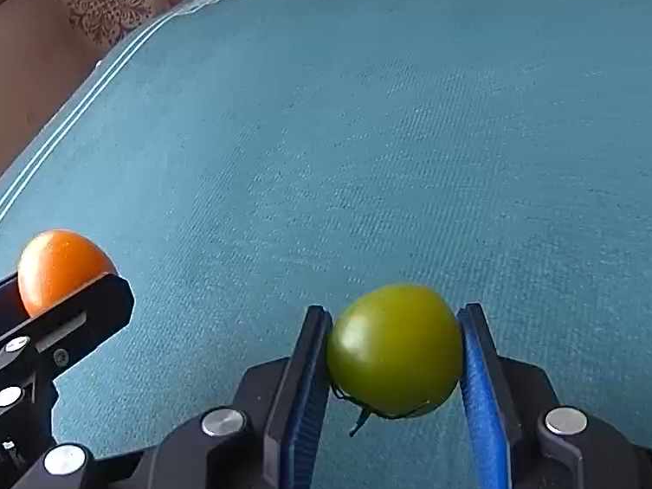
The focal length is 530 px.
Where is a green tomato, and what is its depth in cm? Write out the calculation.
Pixel: (397, 342)
Edge pixels: (327, 350), (461, 350)
Size in the image = 461 − 327 = 134 px
Physical size ≈ 2.7 cm
Distance = focal length × physical size / size in the image = 530 × 2.7 / 134 = 10.7 cm
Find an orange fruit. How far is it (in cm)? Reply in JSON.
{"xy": [60, 264], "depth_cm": 14.8}
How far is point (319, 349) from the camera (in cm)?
10.2
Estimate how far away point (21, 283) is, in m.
0.148
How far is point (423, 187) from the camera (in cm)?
23.2
